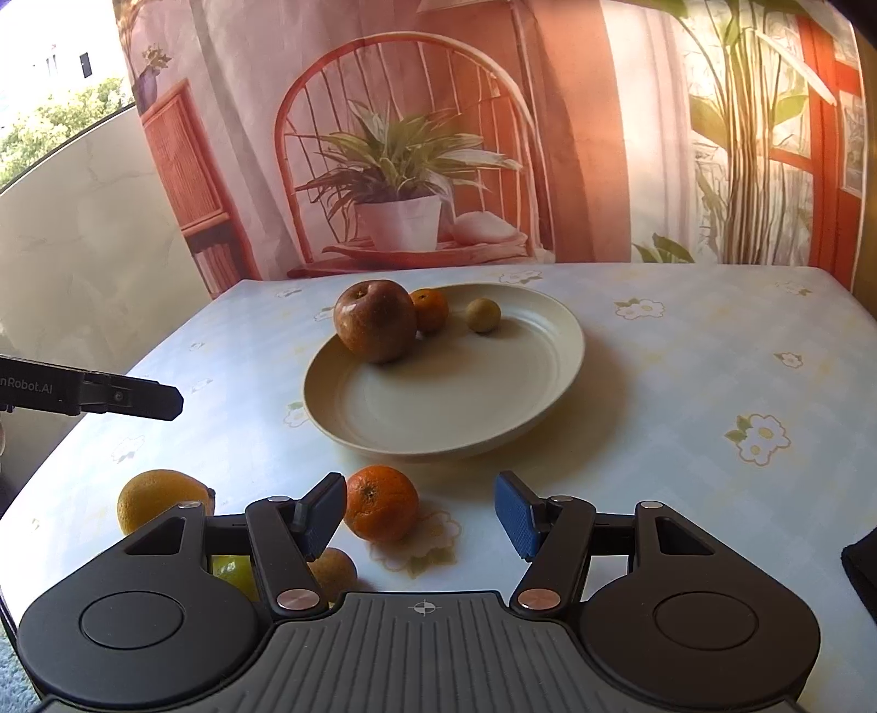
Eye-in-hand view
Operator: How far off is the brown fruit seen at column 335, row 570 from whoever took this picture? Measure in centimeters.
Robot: Around 16.6 centimeters.
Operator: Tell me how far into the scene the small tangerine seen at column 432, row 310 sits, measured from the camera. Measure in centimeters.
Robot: Close to 32.7 centimeters.
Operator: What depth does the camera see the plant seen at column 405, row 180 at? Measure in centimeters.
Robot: It's roughly 52.7 centimeters from the lens.
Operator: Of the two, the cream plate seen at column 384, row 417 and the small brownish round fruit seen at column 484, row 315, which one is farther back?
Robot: The small brownish round fruit, I'd say.
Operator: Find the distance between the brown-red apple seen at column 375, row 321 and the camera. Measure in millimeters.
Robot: Estimated at 285 millimeters.
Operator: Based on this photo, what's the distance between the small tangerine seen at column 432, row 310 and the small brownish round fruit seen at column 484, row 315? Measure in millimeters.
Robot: About 43 millimeters apart.
